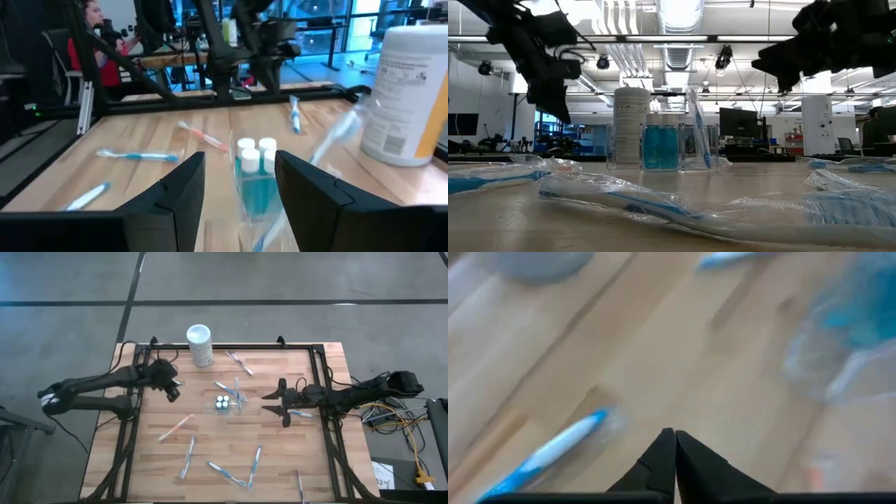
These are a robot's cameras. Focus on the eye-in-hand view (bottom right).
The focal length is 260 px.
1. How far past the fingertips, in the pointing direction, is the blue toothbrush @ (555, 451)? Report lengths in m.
0.061 meters
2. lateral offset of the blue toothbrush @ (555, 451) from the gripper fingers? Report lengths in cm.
left: 7.9 centimeters
